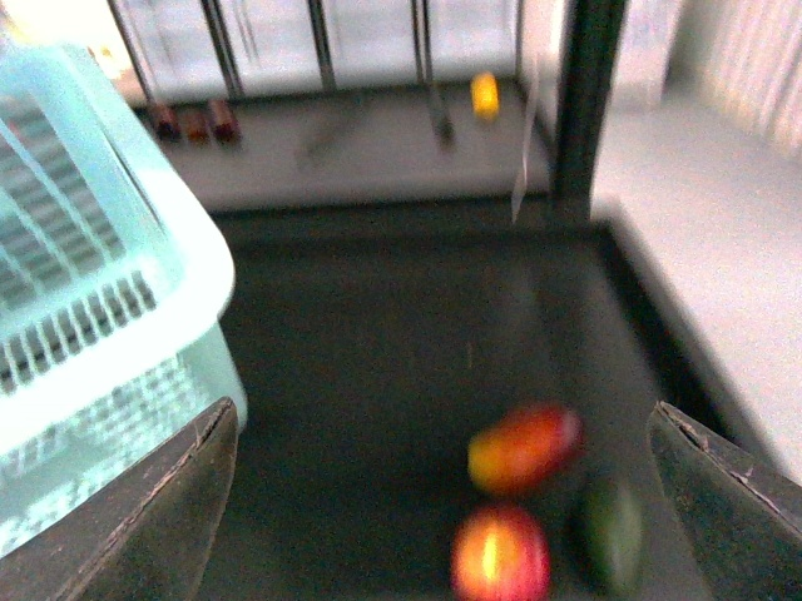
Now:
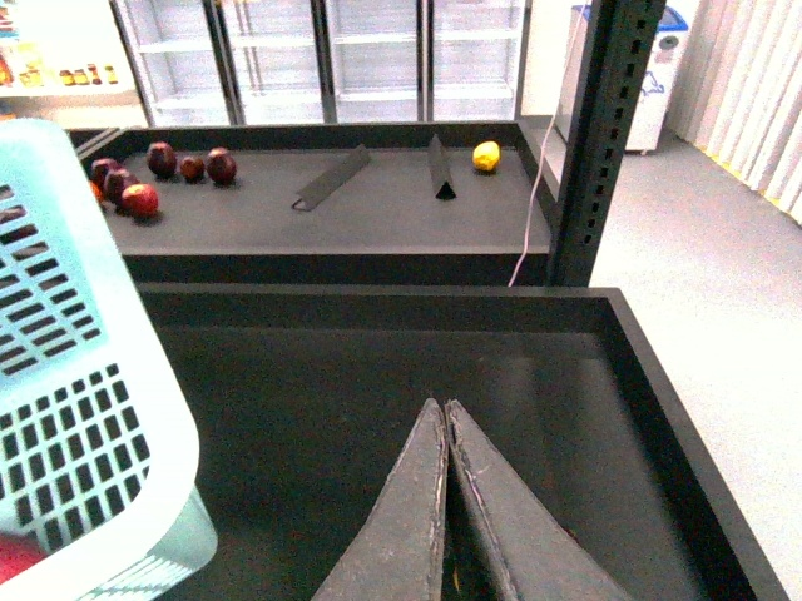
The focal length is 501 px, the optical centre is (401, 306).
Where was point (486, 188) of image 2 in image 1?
[488, 136]
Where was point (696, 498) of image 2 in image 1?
[694, 396]
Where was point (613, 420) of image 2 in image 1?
[616, 337]
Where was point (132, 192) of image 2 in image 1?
hidden
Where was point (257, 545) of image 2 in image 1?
[283, 459]
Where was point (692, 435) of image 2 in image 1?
[691, 339]
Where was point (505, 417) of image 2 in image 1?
[512, 340]
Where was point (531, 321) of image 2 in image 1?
[535, 251]
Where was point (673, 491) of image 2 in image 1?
[674, 394]
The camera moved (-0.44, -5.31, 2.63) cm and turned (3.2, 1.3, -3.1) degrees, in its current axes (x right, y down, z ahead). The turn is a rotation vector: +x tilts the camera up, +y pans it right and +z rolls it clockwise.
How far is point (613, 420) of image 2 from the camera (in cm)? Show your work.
Same point in image 1: (616, 337)
Lens distortion: small
Without the rotation = (616, 337) rotated by (-3.2, -1.3, 3.1) degrees = (601, 376)
Parallax in y = 376 - 420 = -44 px
Pixels from centre = 376 - 306 = 70 px
Depth = (focal length * move down - pixels from centre * move ahead) / parallax = (501 * (-5.31) - 70 * 2.63) / (-44) = (-2660.31 - 184.1) / (-44) = -2844.41 / (-44) = 64.6 cm
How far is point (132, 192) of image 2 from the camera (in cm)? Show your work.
Same point in image 1: hidden, so can't triangulate
Estimated depth ~ 110.2 cm
